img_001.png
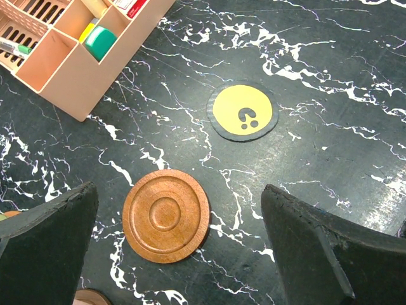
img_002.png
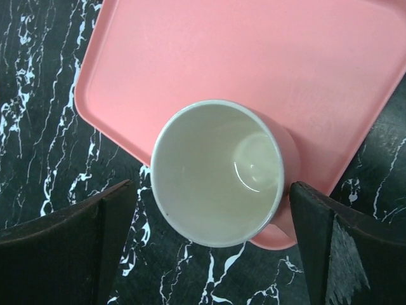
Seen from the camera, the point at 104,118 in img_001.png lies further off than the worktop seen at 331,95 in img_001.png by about 6.6 cm.
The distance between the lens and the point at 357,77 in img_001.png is 33.1 cm.
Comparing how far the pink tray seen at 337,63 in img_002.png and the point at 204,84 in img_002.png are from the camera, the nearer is the pink tray seen at 337,63 in img_002.png.
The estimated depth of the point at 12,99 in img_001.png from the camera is 45.7 cm.
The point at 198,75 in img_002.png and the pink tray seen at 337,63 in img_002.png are 12.7 cm apart.
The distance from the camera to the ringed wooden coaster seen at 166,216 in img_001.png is 32.5 cm.
